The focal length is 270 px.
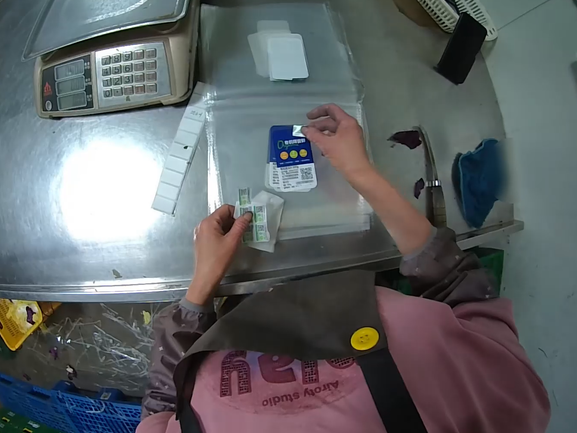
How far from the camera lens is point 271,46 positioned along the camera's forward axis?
401mm

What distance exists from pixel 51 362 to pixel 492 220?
2.38 m

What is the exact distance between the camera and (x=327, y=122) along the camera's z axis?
1.195ft

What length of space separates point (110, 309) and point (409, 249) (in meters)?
1.41

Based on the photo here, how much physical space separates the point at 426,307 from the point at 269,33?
1.596 feet

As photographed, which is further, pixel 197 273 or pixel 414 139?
pixel 414 139

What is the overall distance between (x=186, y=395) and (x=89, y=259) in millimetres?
336

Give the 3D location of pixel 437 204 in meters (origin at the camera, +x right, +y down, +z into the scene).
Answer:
(0.283, -0.023, 0.444)

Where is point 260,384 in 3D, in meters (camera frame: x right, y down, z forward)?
(-0.020, 0.137, 0.184)

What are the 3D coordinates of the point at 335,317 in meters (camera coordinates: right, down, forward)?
(0.045, 0.092, 0.229)

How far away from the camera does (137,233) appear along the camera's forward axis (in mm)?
393

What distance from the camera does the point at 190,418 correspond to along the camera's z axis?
17.8cm

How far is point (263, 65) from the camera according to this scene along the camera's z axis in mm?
400

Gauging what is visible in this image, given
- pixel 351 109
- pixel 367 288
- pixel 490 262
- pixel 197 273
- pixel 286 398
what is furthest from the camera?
pixel 490 262

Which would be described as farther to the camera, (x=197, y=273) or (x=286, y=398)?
(x=197, y=273)

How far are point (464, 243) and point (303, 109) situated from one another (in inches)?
16.13

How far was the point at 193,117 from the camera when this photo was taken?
1.291 feet

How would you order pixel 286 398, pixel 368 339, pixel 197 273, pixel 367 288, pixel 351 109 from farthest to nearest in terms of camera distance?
pixel 351 109, pixel 197 273, pixel 367 288, pixel 368 339, pixel 286 398

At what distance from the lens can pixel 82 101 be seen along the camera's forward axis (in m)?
0.32

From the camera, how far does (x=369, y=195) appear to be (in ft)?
1.10

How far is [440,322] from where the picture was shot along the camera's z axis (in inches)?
8.02

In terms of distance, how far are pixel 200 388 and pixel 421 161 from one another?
499mm

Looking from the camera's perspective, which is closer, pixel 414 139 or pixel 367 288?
pixel 367 288
